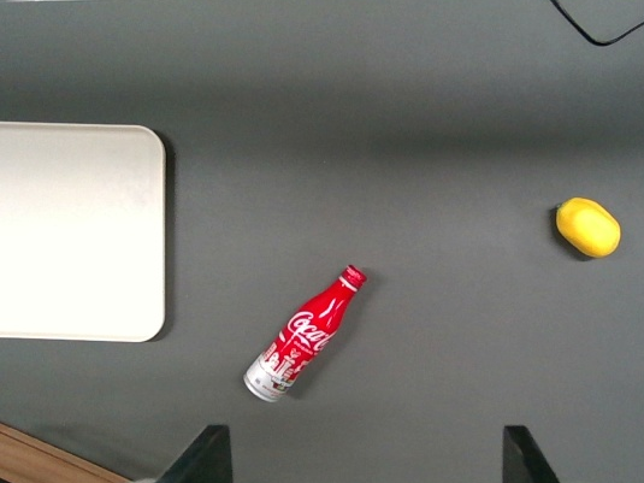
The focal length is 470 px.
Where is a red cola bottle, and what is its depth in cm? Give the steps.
Pixel: (303, 335)
Edges: (254, 395), (359, 269)
Size in pixels = √((359 − 254)² + (395 − 269)²) = 164 px
Real size ≈ 19.3 cm
Distance = focal length × real size / size in pixels = 470 × 19.3 / 164 = 55.3 cm
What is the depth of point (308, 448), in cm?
59.7
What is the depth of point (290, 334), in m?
0.543
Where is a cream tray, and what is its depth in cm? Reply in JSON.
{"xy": [80, 234], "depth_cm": 58.3}
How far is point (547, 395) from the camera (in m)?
0.590
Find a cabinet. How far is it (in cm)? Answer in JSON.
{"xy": [48, 481], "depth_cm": 54.4}
